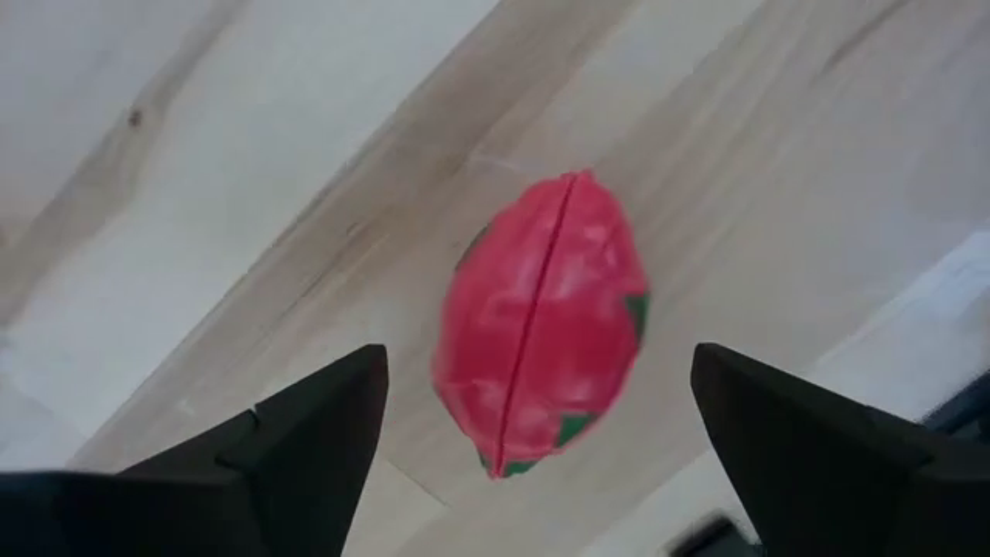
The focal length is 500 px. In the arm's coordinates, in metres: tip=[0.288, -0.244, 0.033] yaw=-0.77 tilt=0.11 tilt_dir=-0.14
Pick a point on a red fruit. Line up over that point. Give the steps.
Red fruit: pixel (548, 294)
Where the gripper would land: (545, 370)
Offset right in the picture ≈ -0.002 m
Offset up in the picture ≈ 0.019 m
Picture right, in the arm's axes = (cos(yaw), sin(yaw)) = (cos(-0.77), sin(-0.77)) = (0.718, -0.696)
Picture up, in the arm's axes = (-sin(yaw), cos(yaw)) = (0.696, 0.718)
Move = offset right × picture right + offset up × picture up = -0.002 × (0.718, -0.696) + 0.019 × (0.696, 0.718) = (0.012, 0.015) m
Goal = tip + move = (0.288, -0.244) + (0.012, 0.015) = (0.300, -0.229) m
Distance to move = √(0.012² + 0.015²) = 0.019 m
Lined up before the move (within 0.02 m)? 0.019 < 0.02, so yes
